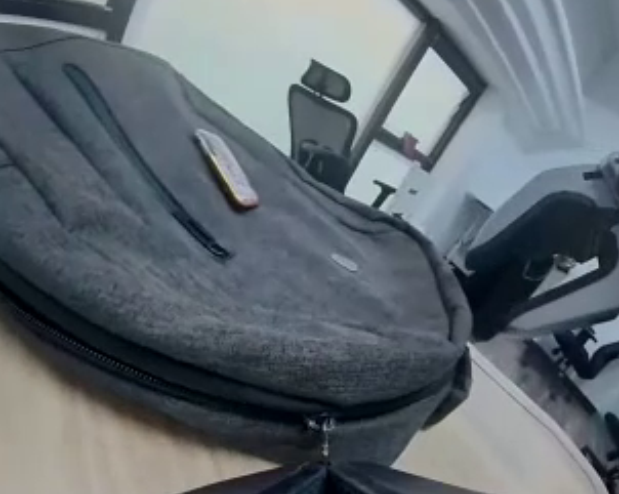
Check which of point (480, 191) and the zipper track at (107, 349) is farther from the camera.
Point (480, 191)
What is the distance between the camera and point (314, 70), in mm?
1648 millimeters
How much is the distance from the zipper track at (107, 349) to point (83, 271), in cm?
3.4 centimeters
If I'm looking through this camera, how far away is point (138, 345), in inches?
4.4 inches
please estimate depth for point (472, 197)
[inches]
113.0 inches
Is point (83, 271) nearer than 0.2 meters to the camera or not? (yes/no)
Yes
